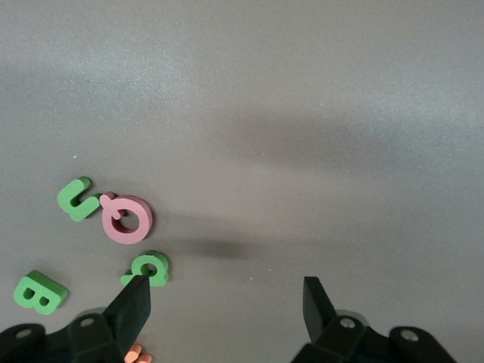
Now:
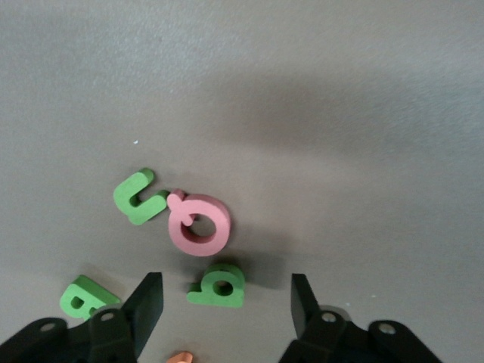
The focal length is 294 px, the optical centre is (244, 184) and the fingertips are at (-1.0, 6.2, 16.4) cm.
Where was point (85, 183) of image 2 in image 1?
[35, 190]
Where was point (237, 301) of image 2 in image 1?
[161, 280]
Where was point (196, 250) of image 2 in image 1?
[124, 239]
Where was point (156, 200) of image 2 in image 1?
[92, 200]
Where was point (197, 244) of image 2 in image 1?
[125, 234]
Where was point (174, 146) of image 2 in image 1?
[104, 158]
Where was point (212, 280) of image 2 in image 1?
[140, 263]
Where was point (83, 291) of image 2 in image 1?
[34, 282]
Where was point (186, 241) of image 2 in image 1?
[116, 232]
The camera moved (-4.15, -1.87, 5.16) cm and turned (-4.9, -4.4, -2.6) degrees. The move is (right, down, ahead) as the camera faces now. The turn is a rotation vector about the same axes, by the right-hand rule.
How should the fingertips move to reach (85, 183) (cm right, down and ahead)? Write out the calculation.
Same point in image 1: (35, 190)
Lens distortion: small
With the camera's turn undone = (35, 190) rotated by (4.9, 4.4, 2.6) degrees = (67, 157)
Parallax in y = 157 - 183 = -26 px
Pixels from centre = 157 - 184 = -27 px
Depth = (focal length × move down - pixels from centre × move ahead) / parallax = (294 × (-1.87) - (-27) × 5.16) / (-26) = (-549.78 - (-139.32)) / (-26) = -410.46 / (-26) = 15.8 cm
Right of the camera = (x - centre x) × depth / focal length = (85 - 244) × 15.8 / 294 = -8.5 cm
Down from the camera = (y - centre y) × depth / focal length = (183 - 184) × 15.8 / 294 = -0.1 cm
Offset = (right, down, depth) - fingertips = (-8.5, -0.1, 15.8) - (-1.0, 6.2, 16.4) = (-7.5, -6.3, -0.6) cm
Between the fingers? no
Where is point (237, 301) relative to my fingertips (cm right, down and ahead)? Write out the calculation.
Same point in image 1: (161, 280)
Lens distortion: small
With the camera's turn undone = (161, 280) rotated by (4.9, 4.4, 2.6) degrees = (183, 248)
Parallax in x = 183 - 237 = -54 px
Pixels from centre = 183 - 244 = -61 px
Depth = (focal length × move right - pixels from centre × move ahead) / parallax = (294 × (-4.15) - (-61) × 5.16) / (-54) = (-1220.1 - (-314.76)) / (-54) = -905.34 / (-54) = 16.8 cm
Right of the camera = (x - centre x) × depth / focal length = (237 - 244) × 16.8 / 294 = -0.4 cm
Down from the camera = (y - centre y) × depth / focal length = (301 - 184) × 16.8 / 294 = 6.7 cm
Offset = (right, down, depth) - fingertips = (-0.4, 6.7, 16.8) - (-1.0, 6.2, 16.4) = (0.6, 0.5, 0.4) cm
Between the fingers? yes
